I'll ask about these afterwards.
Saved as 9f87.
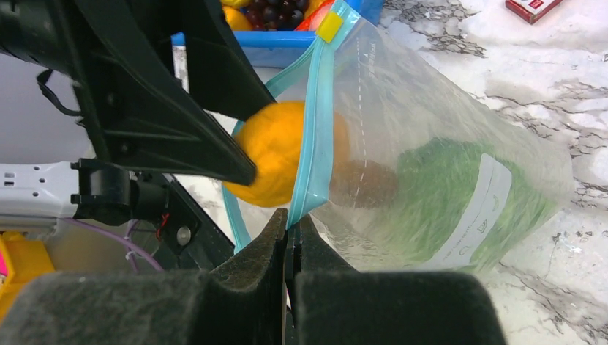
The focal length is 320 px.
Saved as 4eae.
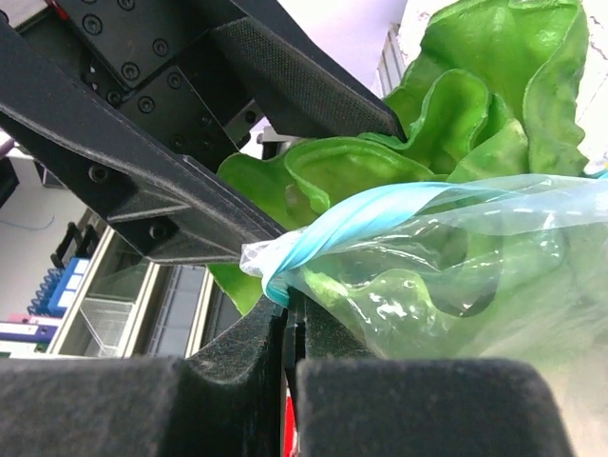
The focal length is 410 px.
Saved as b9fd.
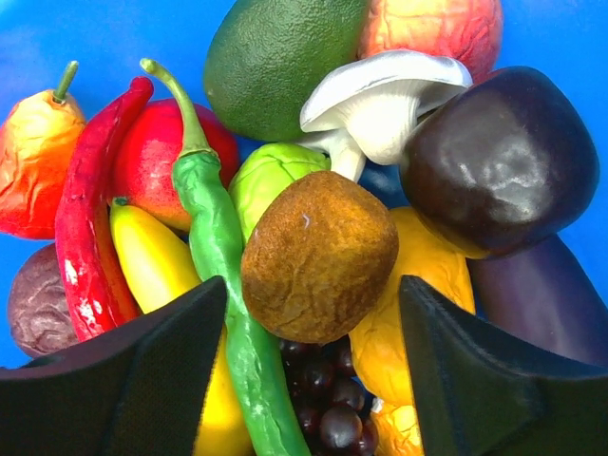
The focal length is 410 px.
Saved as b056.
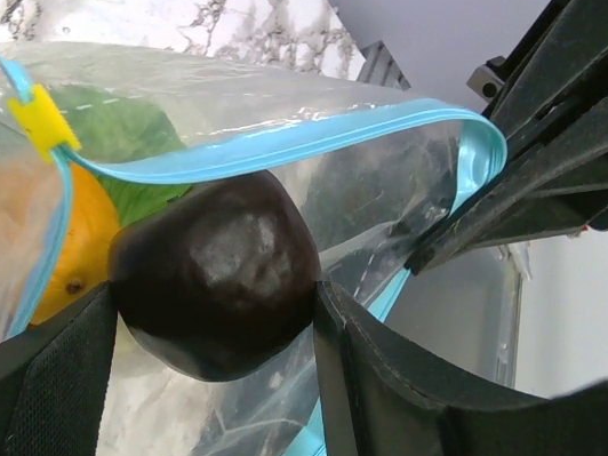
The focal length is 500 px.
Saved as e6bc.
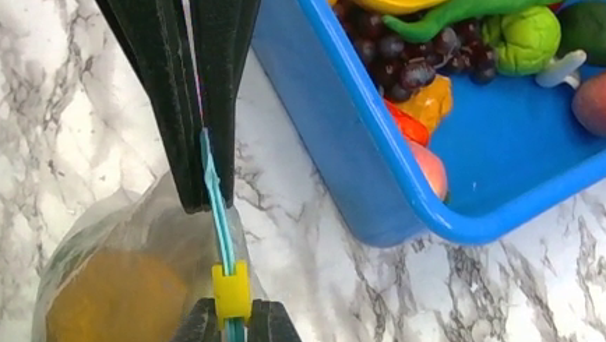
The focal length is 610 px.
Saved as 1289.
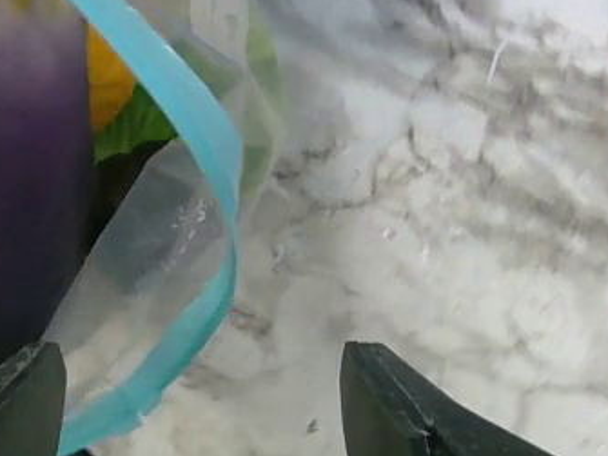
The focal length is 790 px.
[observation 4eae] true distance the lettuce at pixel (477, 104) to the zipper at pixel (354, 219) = 2.3 inches
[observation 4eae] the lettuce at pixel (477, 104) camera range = 4.9 inches
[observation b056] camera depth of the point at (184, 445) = 14.2 inches
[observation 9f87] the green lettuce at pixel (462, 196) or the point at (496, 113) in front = the green lettuce at pixel (462, 196)
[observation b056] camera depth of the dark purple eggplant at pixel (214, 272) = 4.9 inches
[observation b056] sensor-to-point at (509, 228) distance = 6.7 inches
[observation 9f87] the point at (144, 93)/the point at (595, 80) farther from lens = the point at (595, 80)
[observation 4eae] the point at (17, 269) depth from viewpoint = 96.4 inches
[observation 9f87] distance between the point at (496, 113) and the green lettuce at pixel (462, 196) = 7.8 inches
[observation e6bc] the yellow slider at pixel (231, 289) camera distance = 5.1 inches
